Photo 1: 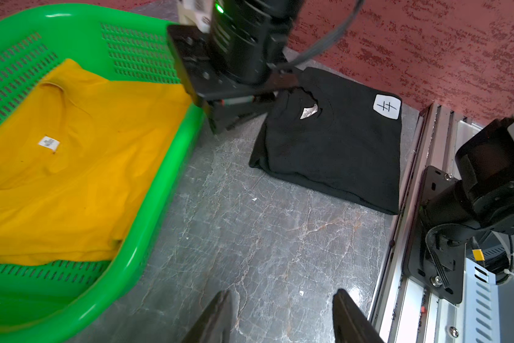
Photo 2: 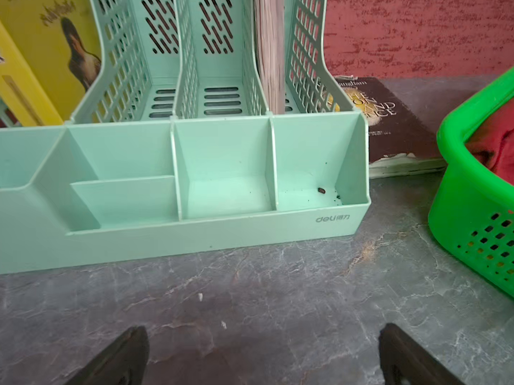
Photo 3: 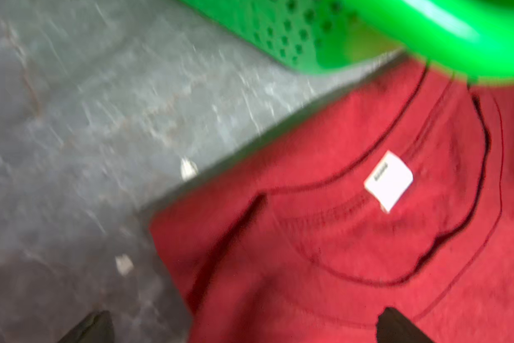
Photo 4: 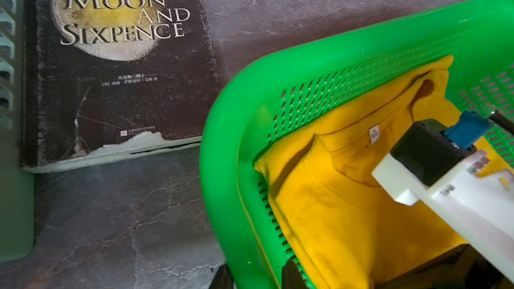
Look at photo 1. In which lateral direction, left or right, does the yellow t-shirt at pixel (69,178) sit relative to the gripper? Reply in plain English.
left
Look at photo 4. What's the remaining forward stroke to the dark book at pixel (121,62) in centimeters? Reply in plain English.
13.6 centimetres ahead.
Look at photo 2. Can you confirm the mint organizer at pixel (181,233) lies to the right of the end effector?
no
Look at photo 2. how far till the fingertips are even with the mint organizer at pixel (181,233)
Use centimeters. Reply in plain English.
10.3 centimetres forward.
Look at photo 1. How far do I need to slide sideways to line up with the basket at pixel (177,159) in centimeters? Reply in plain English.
For the basket at pixel (177,159): 9.9 centimetres left.
